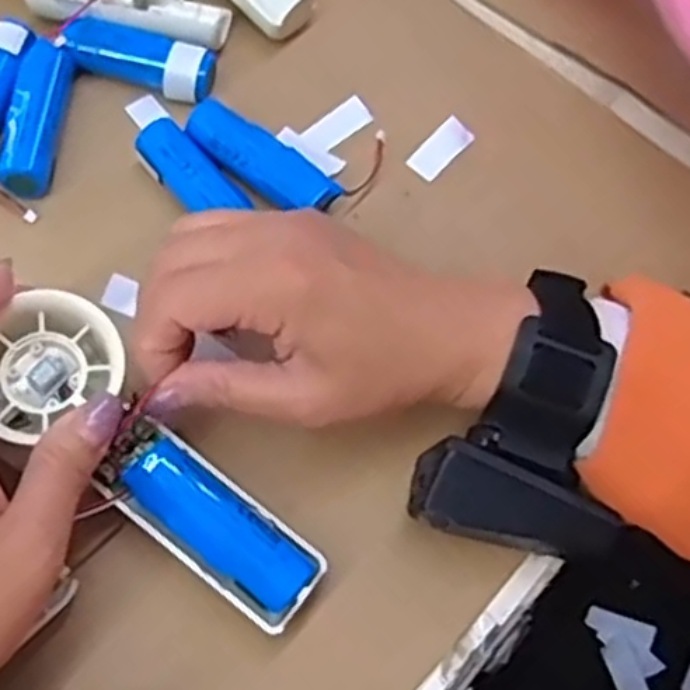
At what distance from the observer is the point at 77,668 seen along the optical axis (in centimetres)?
33.4

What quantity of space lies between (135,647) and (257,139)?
8.56 inches

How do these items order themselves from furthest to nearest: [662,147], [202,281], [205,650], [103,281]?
[662,147], [103,281], [205,650], [202,281]

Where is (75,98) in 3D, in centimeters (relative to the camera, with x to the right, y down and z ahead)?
(-12.8, -11.7, 43.6)

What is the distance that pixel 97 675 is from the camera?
33.6cm

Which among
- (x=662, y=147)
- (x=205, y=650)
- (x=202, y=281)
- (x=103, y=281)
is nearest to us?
(x=202, y=281)

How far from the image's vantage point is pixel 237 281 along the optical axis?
1.029 ft

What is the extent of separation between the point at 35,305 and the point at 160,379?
2.15 inches

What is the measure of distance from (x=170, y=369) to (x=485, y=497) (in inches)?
4.79

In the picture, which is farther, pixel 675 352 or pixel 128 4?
pixel 128 4

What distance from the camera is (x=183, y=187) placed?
40.4 centimetres

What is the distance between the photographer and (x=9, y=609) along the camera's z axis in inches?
10.60

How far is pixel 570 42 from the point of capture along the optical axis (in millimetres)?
476

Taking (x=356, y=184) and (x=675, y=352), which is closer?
(x=675, y=352)

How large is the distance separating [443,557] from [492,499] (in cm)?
3.8

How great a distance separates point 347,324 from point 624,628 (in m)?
0.32

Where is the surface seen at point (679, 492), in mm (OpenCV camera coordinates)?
(116, 51, 345)

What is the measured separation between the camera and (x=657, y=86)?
0.47 metres

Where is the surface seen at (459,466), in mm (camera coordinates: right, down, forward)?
(40, 43, 344)

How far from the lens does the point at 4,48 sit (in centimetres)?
41.8

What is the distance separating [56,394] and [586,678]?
0.34 meters

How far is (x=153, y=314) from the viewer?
322mm

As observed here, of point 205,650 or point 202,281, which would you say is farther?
point 205,650
